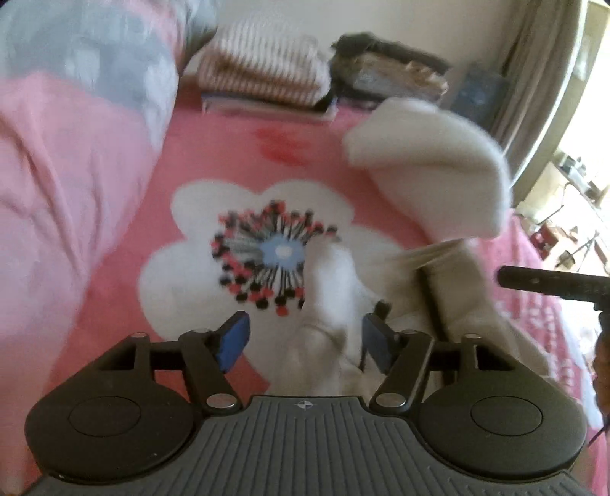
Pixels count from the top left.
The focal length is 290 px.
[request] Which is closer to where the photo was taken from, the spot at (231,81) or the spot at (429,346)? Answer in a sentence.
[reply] The spot at (429,346) is the nearer one.
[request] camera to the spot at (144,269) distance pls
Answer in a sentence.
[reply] I'd estimate 21.5 cm.
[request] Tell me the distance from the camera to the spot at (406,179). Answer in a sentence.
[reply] Its depth is about 30.5 cm.
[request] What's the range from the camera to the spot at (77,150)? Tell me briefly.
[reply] About 17.9 cm.
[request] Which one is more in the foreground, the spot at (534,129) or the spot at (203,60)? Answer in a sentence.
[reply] The spot at (203,60) is closest.
